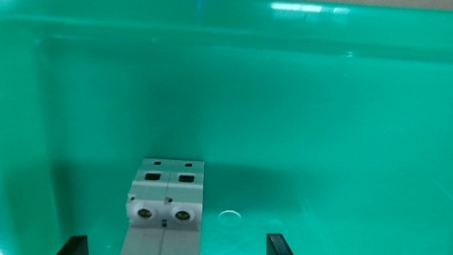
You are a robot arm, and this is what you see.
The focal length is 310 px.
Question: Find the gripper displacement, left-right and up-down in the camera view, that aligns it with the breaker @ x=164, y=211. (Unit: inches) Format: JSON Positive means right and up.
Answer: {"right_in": -0.2, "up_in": 0.9}

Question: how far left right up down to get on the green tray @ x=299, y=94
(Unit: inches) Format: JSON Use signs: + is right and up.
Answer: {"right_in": 2.5, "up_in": 3.0}

